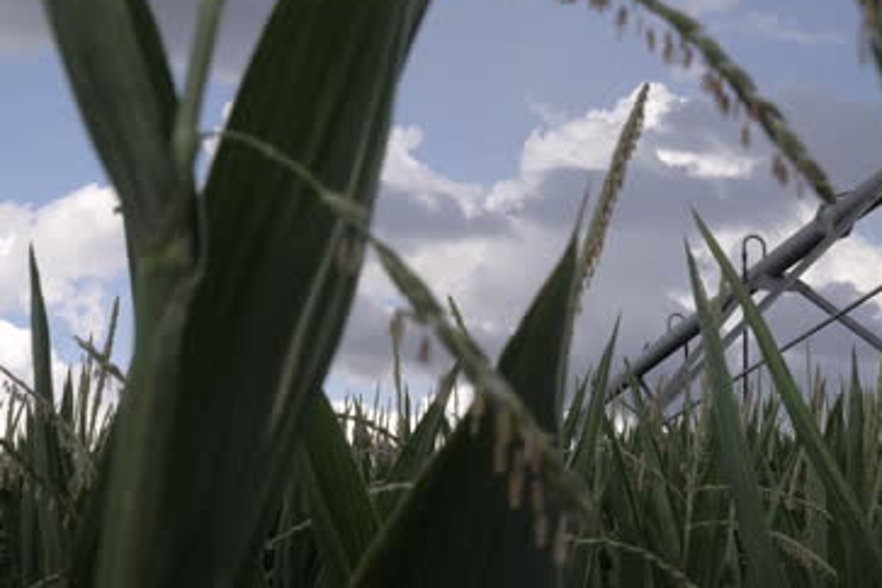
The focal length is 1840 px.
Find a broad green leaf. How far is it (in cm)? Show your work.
Pixel: (419, 445)
Endpoints: (380, 516), (458, 370)
Size in the image = √((458 - 380)² + (516 - 370)²) = 166 px
Actual size ≈ 20.5 cm
Distance from the camera = focal length · actual size / size in the image = 1840 · 20.5 / 166 = 227.2 cm
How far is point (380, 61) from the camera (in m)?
1.525
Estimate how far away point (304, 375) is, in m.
1.501
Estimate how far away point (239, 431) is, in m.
1.474
